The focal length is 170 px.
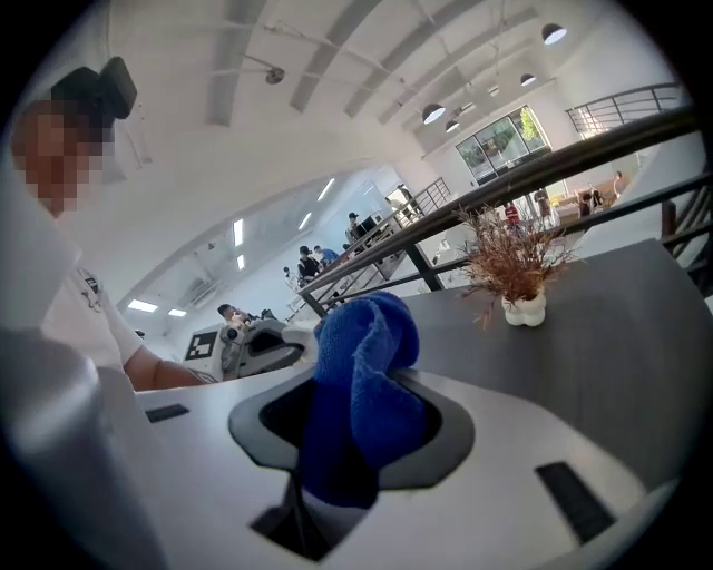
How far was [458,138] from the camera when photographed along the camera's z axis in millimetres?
4410

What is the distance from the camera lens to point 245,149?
169.0 centimetres

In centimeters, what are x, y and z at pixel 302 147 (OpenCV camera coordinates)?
(-89.5, -224.1, 226.7)

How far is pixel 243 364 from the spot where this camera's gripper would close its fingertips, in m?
0.20

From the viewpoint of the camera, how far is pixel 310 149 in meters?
2.35

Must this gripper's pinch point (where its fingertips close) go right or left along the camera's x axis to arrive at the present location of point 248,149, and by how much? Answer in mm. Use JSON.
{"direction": "left", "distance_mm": 1480}

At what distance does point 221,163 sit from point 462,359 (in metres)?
2.82

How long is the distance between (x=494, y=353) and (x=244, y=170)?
272.8 centimetres

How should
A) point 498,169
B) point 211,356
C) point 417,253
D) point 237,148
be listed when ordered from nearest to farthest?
point 211,356
point 417,253
point 237,148
point 498,169

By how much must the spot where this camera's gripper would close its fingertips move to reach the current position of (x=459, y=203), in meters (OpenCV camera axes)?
(0.353, -0.322, 0.378)

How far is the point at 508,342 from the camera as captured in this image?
0.952 ft

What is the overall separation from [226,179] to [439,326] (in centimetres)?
251.2

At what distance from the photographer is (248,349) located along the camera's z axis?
222mm

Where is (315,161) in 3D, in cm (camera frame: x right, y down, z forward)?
(-67.0, -198.8, 237.5)

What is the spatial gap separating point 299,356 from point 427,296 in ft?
1.96

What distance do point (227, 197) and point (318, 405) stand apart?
7.603 ft

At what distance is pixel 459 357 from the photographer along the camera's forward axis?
35.7 centimetres

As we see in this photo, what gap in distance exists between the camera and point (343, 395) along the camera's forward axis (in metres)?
0.08

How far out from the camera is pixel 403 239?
694 mm

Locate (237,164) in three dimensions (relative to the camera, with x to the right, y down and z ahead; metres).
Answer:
(-1.525, -1.528, 1.624)

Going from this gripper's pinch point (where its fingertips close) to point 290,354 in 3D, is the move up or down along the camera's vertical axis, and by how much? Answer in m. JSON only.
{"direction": "down", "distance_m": 0.043}

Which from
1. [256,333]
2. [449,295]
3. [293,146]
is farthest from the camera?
[293,146]

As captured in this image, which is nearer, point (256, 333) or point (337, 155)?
point (256, 333)

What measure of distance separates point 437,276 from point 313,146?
121.41 inches

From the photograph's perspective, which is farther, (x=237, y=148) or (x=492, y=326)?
(x=237, y=148)

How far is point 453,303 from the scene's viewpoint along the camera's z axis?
1.736ft

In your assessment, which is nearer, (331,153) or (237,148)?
(237,148)
